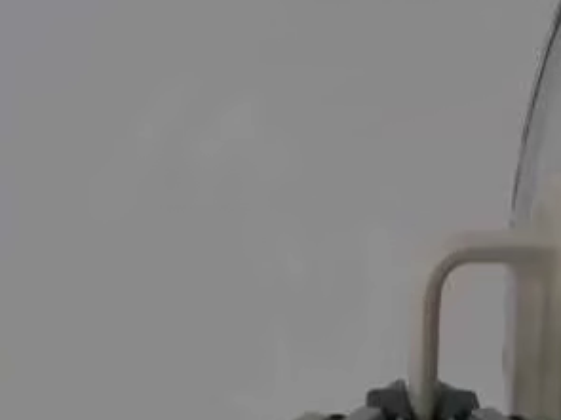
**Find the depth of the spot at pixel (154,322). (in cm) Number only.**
56.2

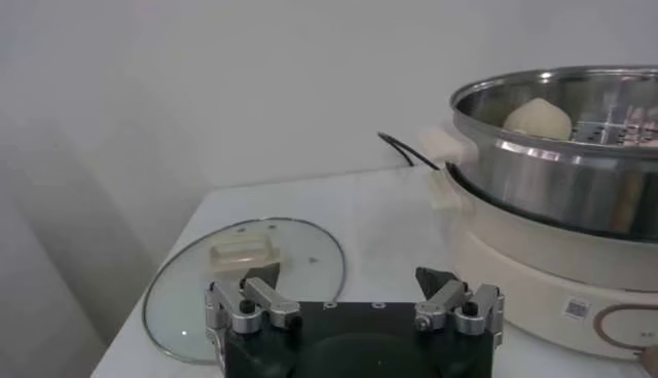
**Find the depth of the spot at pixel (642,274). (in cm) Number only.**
26.8

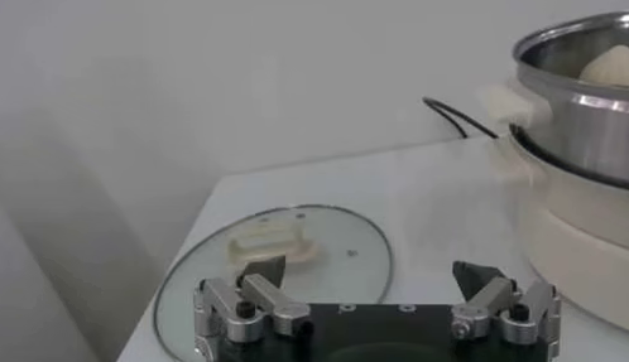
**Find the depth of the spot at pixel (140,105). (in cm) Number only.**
74.3

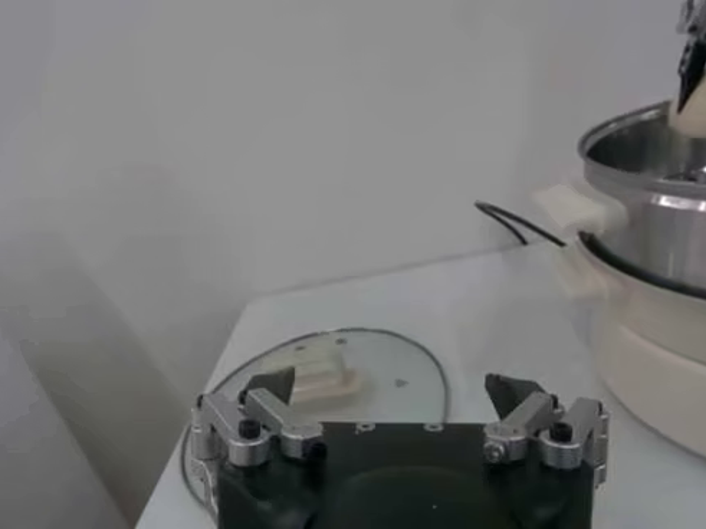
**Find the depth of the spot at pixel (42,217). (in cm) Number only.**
75.6

